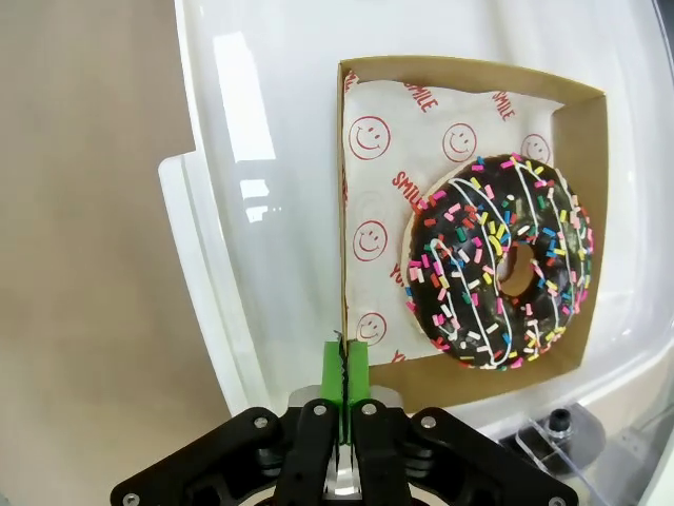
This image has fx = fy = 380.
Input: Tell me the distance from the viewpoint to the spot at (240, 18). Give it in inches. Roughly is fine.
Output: About 5in from the camera.
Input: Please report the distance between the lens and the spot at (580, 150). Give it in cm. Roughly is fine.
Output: About 16cm from the camera.
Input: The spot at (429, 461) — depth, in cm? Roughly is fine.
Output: I'd estimate 10cm.
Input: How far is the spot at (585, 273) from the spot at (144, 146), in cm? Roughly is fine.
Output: Looks like 21cm.
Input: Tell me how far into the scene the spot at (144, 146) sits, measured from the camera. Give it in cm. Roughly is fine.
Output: Roughly 15cm from the viewpoint.
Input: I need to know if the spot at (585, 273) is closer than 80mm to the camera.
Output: Nope.
